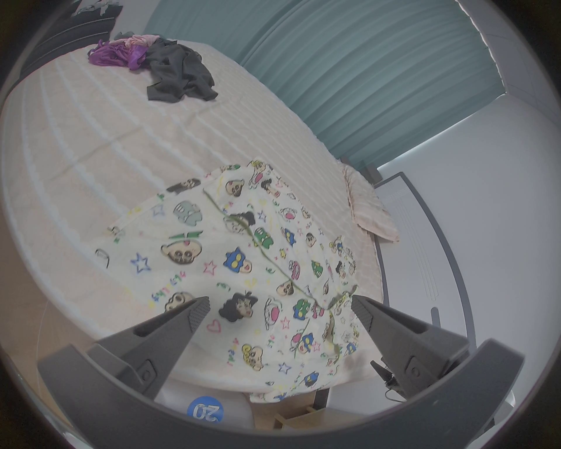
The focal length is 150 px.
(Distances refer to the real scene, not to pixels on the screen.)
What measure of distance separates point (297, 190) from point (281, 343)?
0.431 metres

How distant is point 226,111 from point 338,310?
0.721 metres

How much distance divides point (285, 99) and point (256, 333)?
1.661 meters

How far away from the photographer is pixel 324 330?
30.6 centimetres

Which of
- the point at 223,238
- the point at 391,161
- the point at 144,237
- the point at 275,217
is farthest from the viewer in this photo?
the point at 391,161

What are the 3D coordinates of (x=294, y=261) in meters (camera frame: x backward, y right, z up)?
(-0.347, 0.033, -0.087)

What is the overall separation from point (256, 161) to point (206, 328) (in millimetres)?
396

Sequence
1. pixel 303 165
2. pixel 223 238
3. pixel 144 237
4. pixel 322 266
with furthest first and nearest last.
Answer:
pixel 303 165 → pixel 322 266 → pixel 223 238 → pixel 144 237

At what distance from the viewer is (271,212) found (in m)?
0.366

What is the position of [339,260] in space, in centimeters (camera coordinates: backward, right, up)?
(-48.5, 20.0, -12.1)

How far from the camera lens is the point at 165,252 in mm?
179

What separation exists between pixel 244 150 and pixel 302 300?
41.8 cm

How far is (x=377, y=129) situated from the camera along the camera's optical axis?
1200 millimetres

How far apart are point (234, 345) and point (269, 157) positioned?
489mm

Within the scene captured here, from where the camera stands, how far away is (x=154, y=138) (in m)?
0.223

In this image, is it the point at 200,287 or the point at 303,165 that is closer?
the point at 200,287

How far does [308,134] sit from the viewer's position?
3.262 ft

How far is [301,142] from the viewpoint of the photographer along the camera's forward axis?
0.777 meters

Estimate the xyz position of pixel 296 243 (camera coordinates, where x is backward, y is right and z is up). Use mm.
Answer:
(-386, 44, -50)

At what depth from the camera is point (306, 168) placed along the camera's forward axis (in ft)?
2.132

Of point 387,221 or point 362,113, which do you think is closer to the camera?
point 387,221

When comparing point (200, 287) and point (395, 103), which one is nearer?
point (200, 287)

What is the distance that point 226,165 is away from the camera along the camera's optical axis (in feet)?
1.084
